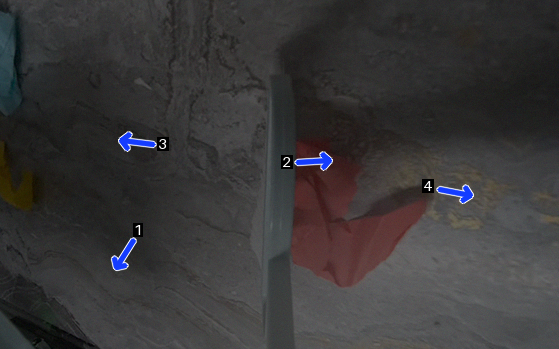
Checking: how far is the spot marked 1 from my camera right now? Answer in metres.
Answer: 0.331 m
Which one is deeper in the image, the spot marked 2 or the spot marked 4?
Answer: the spot marked 2
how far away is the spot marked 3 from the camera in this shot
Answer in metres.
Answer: 0.281 m
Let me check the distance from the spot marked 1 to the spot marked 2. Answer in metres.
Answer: 0.238 m
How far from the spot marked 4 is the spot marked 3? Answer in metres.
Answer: 0.229 m
